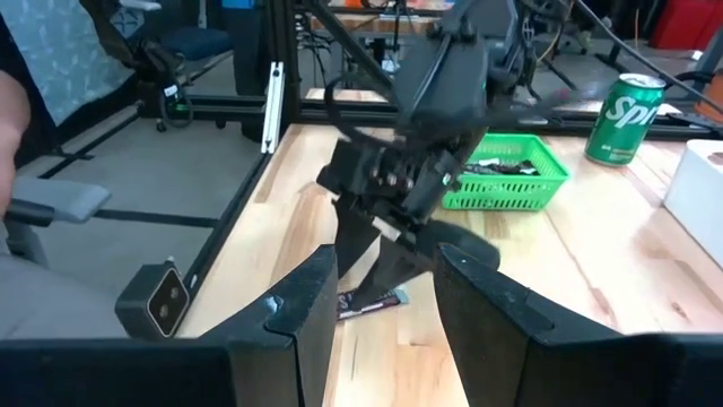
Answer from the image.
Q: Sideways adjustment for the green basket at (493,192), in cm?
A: 15 to the right
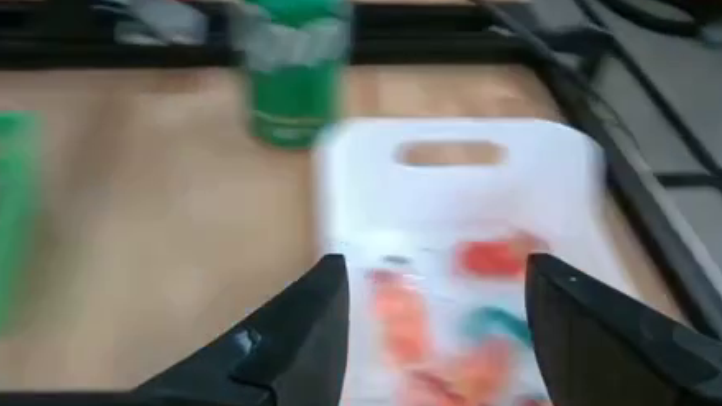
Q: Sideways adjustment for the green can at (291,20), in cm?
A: 7 to the left
